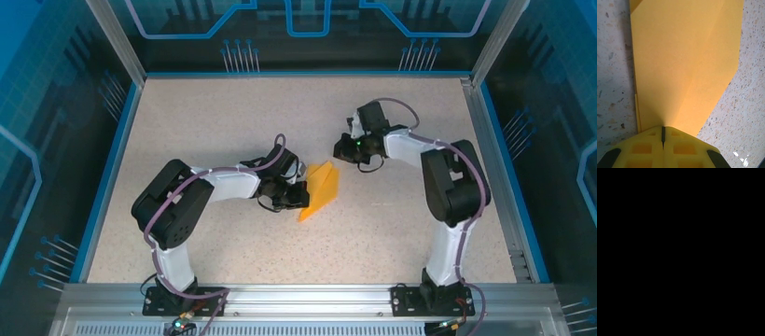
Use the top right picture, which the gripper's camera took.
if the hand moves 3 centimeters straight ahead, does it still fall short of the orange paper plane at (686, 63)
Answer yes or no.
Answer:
No
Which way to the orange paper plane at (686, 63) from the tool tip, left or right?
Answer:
Right
